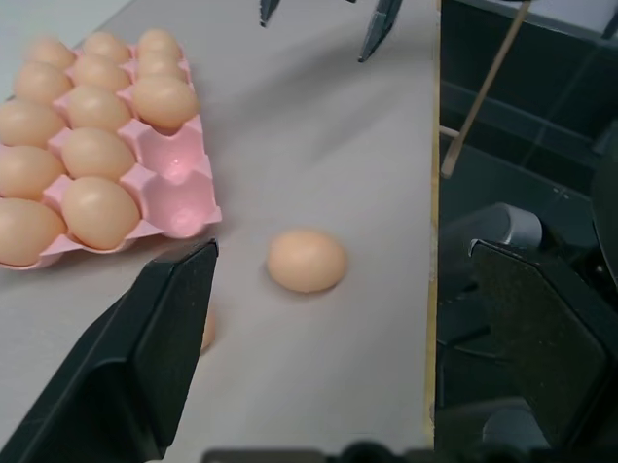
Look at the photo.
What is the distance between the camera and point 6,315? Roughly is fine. 8 in
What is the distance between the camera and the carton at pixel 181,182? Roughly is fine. 10 in
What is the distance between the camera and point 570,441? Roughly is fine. 3 in
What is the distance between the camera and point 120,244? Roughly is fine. 9 in
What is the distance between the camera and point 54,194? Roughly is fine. 9 in
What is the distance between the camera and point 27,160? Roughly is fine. 9 in
